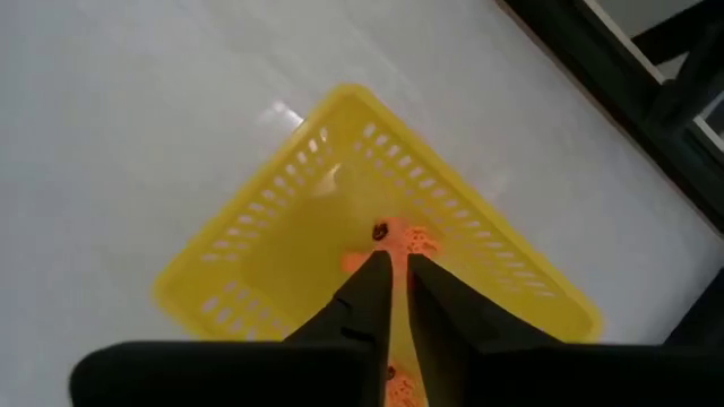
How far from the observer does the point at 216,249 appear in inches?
7.77

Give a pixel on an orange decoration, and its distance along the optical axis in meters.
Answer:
(389,236), 0.203 meters

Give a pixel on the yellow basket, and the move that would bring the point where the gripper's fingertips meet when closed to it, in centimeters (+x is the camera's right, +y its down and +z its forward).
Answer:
[272,254], offset (-6.0, 0.8, 8.8)

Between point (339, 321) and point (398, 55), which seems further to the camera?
point (398, 55)

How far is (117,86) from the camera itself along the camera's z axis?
0.20 metres

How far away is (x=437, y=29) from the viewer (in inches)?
8.90

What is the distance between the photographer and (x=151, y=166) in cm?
19.8

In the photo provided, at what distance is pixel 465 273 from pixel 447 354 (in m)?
0.14

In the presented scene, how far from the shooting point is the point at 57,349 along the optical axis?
0.612ft

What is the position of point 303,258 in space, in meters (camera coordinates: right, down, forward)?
(-0.033, 0.029, 0.201)

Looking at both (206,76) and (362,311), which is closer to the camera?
(362,311)

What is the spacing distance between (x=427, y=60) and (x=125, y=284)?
21.4cm

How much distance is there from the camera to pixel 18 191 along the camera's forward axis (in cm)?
18.8

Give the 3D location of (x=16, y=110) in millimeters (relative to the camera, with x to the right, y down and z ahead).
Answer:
(-182, -50, 191)

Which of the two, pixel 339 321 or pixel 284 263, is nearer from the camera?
pixel 339 321

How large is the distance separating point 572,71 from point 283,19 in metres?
0.18

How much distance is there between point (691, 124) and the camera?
219 mm

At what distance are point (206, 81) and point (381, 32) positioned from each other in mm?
107

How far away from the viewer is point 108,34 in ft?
0.65
